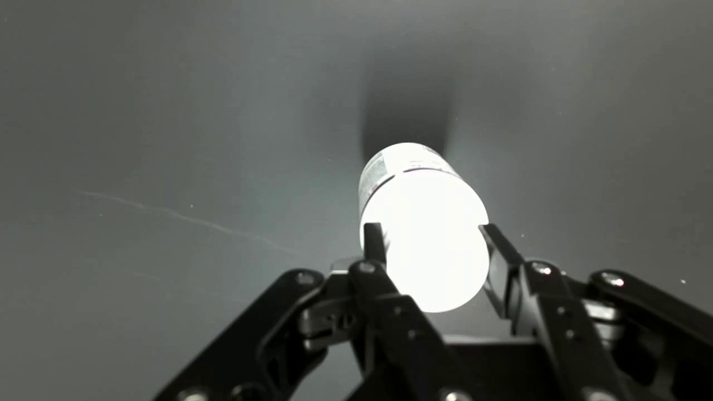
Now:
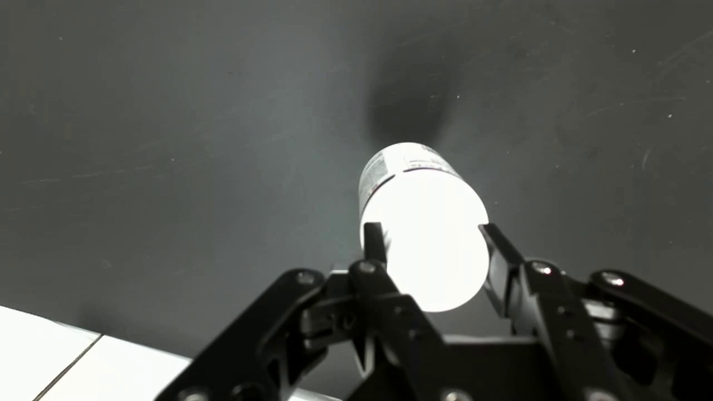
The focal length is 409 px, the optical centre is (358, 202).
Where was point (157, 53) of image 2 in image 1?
out of view
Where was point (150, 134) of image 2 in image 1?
out of view
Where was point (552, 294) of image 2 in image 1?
on the gripper
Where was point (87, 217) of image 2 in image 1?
out of view
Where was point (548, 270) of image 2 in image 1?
on the gripper
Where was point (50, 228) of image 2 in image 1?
out of view
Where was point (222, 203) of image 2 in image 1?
out of view
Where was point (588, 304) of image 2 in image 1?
on the gripper
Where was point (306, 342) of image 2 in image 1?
on the gripper
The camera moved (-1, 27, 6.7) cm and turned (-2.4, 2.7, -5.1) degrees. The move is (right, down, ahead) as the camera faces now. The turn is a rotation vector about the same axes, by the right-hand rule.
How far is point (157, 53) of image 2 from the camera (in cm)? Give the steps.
Match in image 1: out of view, so can't triangulate
Depth ~ 29.6 cm
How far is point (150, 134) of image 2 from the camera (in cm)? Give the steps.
Match in image 1: out of view, so can't triangulate
Depth ~ 31.8 cm
